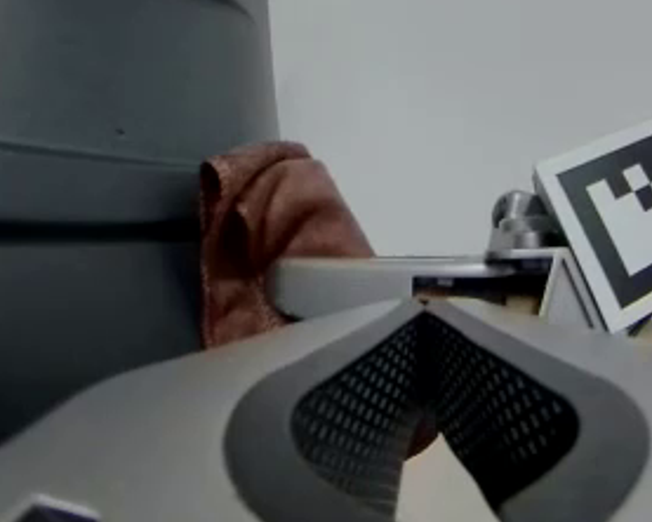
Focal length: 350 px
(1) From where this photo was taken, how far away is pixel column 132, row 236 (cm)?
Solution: 14.3 centimetres.
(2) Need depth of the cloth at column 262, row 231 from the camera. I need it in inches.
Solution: 6.7 inches.
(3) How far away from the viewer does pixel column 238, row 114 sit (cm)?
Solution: 19.1 centimetres.
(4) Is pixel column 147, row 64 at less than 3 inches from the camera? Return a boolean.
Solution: False
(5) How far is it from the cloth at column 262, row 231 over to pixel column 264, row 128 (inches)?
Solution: 3.1 inches.
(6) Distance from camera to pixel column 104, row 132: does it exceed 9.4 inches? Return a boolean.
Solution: False
